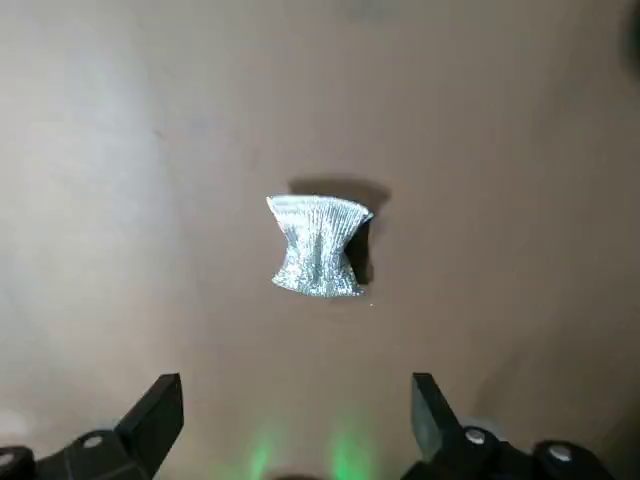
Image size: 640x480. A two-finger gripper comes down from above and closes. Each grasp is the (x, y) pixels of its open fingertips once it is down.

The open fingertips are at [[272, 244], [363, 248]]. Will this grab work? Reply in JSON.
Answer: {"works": true}

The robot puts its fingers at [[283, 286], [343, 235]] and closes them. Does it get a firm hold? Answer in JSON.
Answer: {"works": false, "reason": "finger_hits_object"}

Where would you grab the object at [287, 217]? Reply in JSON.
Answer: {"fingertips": [[276, 237], [359, 245]]}

